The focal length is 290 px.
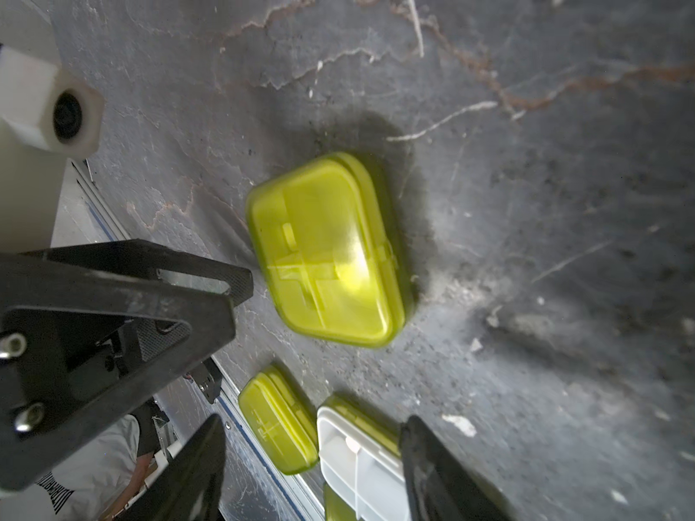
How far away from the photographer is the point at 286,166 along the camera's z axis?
0.140 m

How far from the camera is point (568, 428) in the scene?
10.3cm

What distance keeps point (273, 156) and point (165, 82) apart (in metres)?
0.108

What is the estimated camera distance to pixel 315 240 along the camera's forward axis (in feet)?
0.380

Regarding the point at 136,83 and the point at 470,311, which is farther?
the point at 136,83

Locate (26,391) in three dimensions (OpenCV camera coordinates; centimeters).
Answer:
(-9.6, 3.7, 7.7)

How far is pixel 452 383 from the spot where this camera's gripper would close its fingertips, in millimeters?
60

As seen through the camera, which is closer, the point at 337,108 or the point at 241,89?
the point at 337,108

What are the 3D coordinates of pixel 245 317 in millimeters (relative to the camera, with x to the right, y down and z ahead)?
(-82, 42, 223)

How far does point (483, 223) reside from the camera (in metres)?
0.096

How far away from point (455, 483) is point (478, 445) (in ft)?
0.228

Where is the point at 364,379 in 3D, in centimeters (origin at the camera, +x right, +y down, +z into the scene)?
(0.8, 5.9, 15.8)

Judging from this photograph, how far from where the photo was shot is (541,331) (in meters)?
0.097

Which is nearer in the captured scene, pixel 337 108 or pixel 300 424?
pixel 337 108

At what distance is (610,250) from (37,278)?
153 mm

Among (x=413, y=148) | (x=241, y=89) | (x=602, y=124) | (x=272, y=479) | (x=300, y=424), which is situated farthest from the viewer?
(x=272, y=479)

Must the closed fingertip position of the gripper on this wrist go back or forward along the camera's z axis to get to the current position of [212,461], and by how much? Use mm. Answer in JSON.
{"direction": "back", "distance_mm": 26}

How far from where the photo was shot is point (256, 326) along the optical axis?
21.4 centimetres

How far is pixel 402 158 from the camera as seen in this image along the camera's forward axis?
0.105m

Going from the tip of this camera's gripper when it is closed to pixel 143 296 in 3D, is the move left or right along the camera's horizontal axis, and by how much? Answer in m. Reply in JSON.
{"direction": "left", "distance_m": 0.058}

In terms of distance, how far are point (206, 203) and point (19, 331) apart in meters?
0.137

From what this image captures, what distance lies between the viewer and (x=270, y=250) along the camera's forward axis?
0.442 feet

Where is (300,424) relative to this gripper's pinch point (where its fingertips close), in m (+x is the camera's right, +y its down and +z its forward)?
(-0.024, 0.054, 0.102)

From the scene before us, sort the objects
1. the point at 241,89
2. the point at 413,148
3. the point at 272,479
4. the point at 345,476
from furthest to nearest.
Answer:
the point at 272,479, the point at 345,476, the point at 241,89, the point at 413,148

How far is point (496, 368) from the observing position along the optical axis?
110 mm

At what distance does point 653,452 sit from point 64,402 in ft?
0.584

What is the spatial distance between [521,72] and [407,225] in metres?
0.051
